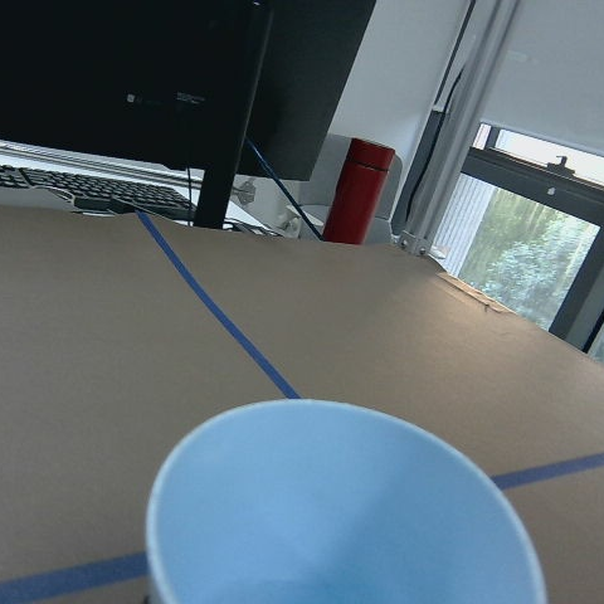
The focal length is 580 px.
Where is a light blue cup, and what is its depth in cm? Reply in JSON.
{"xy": [288, 502], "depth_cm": 18.2}
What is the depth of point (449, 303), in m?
0.63
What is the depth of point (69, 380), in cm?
30.9
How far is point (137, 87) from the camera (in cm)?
66.6
